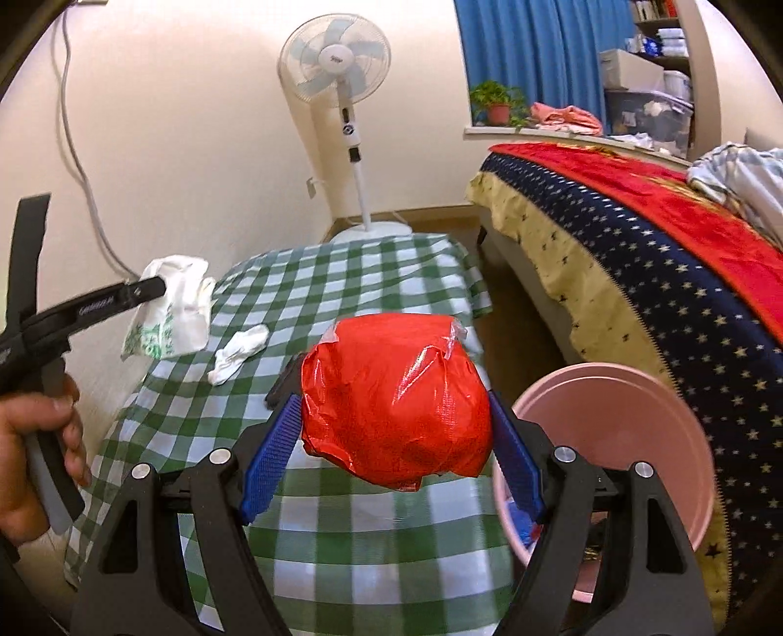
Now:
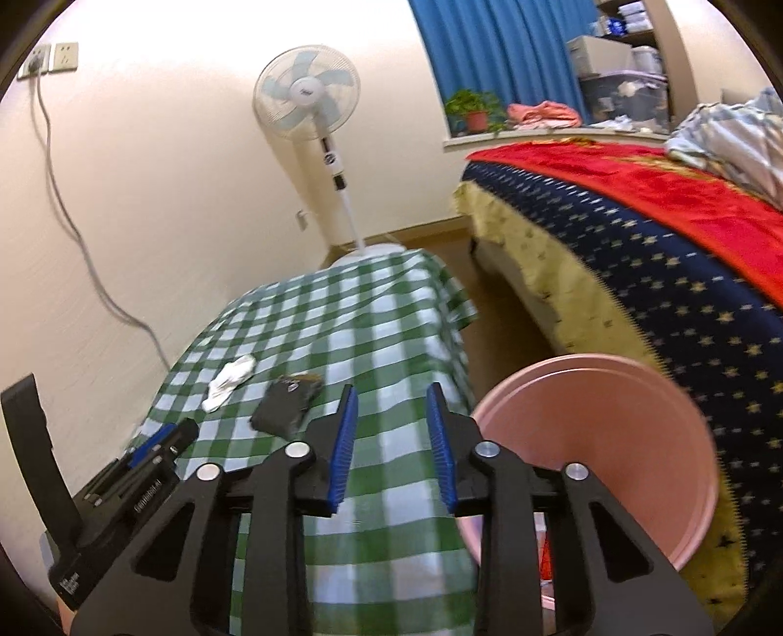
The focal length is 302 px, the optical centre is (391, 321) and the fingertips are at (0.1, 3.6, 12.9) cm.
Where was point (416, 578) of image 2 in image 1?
[463, 576]
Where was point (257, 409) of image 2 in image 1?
[274, 387]
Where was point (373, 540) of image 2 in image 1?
[418, 538]
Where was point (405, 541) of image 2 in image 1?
[453, 539]
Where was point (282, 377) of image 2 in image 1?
[302, 353]
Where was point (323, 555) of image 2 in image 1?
[361, 554]
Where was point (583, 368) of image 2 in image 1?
[604, 376]
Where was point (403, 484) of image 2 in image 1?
[448, 480]
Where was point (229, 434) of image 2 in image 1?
[240, 412]
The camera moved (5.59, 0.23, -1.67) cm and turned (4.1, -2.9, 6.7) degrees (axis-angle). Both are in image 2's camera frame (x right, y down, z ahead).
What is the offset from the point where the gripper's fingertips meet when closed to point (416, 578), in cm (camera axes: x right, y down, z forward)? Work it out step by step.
Same point in image 1: (463, 576)
Lens distortion: too large to triangulate
Depth ≈ 13.7 cm
Right of the camera ≈ 1.6 cm
Down from the camera ≈ 16.1 cm
Offset = (right, down, depth) − fingertips = (1.6, 16.1, 13.7) − (0.1, 3.6, 12.9) = (1.5, 12.5, 0.8) cm
If I closed now, would that point be between the fingertips? no
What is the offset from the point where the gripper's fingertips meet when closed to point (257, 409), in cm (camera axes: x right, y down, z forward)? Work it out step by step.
Same point in image 1: (274, 387)
Lens distortion: too large to triangulate
Depth ≈ 31.4 cm
Right of the camera ≈ -15.5 cm
Down from the camera ≈ 10.2 cm
Offset = (right, down, depth) − fingertips = (-15.5, 10.2, 31.4) − (0.1, 3.6, 12.9) = (-15.6, 6.6, 18.5) cm
If I closed now, would that point be between the fingertips? no
